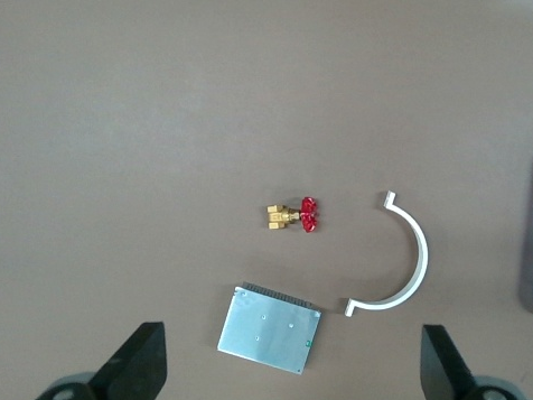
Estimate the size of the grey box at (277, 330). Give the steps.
True size ≈ 12.9 cm
Opposite edges: (228, 315), (312, 341)
Size in the image = √((312 − 228)² + (341 − 315)²) = 88 px
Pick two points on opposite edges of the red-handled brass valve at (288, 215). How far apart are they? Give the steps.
True size ≈ 7.4 cm
Opposite edges: (268, 215), (317, 215)
Size in the image = 317 − 268 = 49 px
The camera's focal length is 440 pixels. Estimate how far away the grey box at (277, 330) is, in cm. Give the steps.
Depth = focal length × true size / size in the image = 440 × 12.9 / 88 = 64.5 cm
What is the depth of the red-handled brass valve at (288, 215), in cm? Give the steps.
Depth = focal length × true size / size in the image = 440 × 7.4 / 49 = 66.4 cm
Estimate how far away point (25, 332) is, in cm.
66.0
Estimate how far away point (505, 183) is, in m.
0.677
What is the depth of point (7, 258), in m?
0.657
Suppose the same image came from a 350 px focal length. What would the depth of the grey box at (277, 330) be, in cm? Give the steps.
Depth = focal length × true size / size in the image = 350 × 12.9 / 88 = 51.3 cm
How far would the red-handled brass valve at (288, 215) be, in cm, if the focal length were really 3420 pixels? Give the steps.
Depth = focal length × true size / size in the image = 3420 × 7.4 / 49 = 516.5 cm
